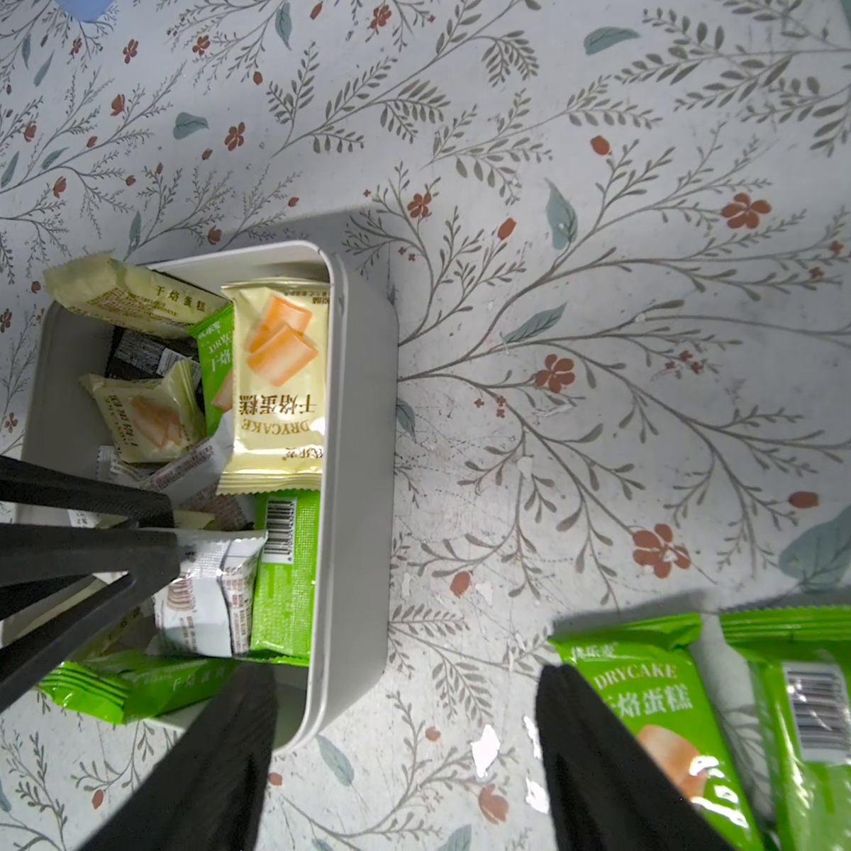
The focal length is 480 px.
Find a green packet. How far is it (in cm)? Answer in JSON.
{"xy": [840, 663], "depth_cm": 14.9}
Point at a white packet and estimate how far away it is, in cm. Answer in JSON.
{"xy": [201, 607], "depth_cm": 19.8}
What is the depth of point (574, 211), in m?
0.214
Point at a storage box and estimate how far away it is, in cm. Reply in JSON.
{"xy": [64, 427], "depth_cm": 26.8}
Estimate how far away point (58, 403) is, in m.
0.265
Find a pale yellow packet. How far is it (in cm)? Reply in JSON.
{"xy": [277, 306], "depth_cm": 19.2}
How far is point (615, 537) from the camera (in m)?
0.190
